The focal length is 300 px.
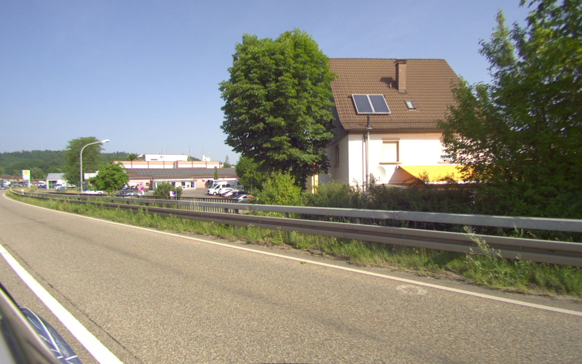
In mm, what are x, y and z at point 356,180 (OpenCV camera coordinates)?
(4115, -1, 17730)

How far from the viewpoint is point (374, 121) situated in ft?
62.1

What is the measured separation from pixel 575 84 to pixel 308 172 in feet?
53.5

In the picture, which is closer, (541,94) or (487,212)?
(541,94)

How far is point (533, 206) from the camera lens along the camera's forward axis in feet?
18.7

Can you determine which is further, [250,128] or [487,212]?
[250,128]

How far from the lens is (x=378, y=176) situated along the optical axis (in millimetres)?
17427

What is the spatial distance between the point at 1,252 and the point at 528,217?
11.9 meters

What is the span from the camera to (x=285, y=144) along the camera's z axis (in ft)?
54.5

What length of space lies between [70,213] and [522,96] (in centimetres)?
2174

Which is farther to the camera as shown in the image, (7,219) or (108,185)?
(108,185)

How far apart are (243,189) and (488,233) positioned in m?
56.1

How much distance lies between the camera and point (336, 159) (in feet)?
70.5

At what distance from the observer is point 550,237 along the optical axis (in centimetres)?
417

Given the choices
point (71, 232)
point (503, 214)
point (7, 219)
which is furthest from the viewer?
point (7, 219)

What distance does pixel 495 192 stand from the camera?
19.6ft

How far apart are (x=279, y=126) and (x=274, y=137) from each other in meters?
3.75

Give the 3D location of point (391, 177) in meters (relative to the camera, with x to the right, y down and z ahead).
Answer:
(6.19, -0.17, 17.84)

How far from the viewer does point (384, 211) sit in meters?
8.02

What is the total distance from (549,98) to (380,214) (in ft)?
13.5

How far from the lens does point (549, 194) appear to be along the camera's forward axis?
18.0ft

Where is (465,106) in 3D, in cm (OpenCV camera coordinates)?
(360, -146, 610)

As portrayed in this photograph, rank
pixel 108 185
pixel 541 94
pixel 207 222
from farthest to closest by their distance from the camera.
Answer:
pixel 108 185, pixel 207 222, pixel 541 94
